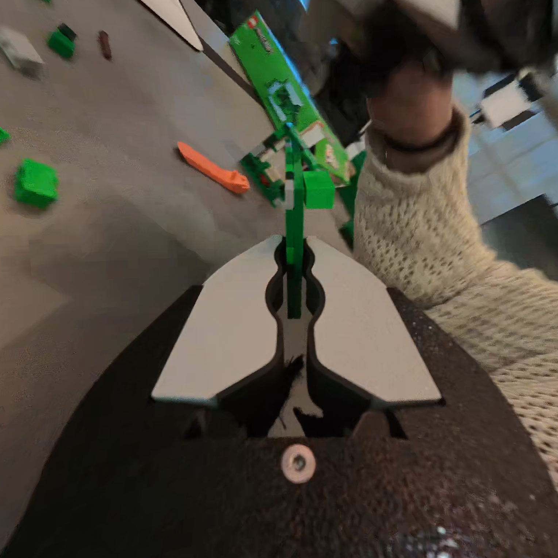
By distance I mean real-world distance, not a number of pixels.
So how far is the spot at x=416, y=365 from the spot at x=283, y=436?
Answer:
5.1 inches
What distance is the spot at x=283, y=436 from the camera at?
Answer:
6.9 inches
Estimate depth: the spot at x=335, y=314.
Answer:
3.4 inches
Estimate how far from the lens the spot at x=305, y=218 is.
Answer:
16.5 inches
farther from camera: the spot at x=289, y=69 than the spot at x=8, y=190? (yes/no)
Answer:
yes
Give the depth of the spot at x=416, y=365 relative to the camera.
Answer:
2.8 inches
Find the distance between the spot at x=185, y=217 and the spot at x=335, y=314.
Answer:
5.7 inches
